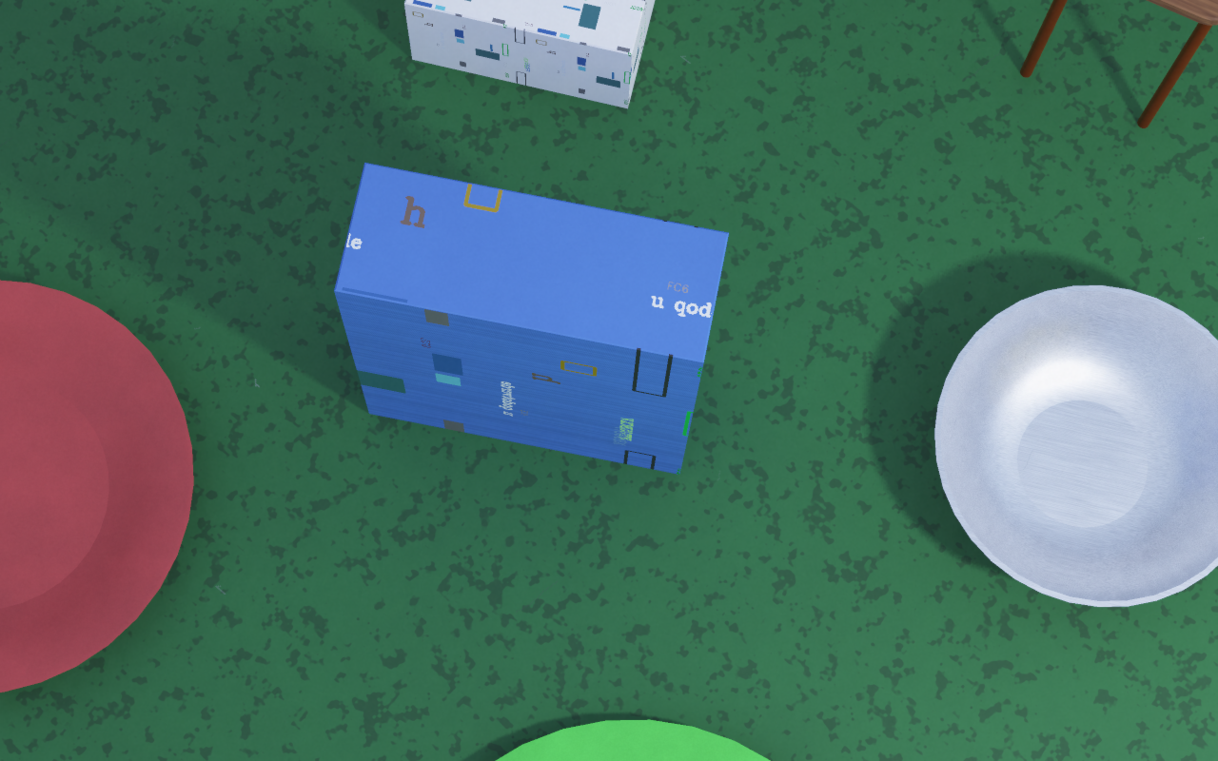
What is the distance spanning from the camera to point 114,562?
4.236ft

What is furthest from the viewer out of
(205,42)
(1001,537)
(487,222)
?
(205,42)

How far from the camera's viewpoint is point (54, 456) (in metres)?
1.312

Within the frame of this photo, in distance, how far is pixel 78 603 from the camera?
1.285m

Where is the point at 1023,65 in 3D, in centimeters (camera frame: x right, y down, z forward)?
(23.4, -17.8, 137.8)

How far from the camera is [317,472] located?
4.320 ft

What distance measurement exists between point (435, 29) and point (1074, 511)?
43.4 centimetres

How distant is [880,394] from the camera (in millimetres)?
1335

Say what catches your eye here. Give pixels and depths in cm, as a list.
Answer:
- bowl (1087, 445): 132.6 cm

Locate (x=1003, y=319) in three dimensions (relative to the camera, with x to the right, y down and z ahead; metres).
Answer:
(0.210, -0.033, 1.299)

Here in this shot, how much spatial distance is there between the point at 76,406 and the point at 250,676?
17.6 cm

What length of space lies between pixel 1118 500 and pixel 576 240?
37.3 centimetres

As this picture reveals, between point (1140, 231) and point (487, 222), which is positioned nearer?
point (487, 222)

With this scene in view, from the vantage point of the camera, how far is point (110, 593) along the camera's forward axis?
1.282m

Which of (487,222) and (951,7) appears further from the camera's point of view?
(951,7)

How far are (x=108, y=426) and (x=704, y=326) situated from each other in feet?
1.232

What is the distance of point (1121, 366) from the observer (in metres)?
1.330

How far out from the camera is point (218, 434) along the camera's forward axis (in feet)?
4.335
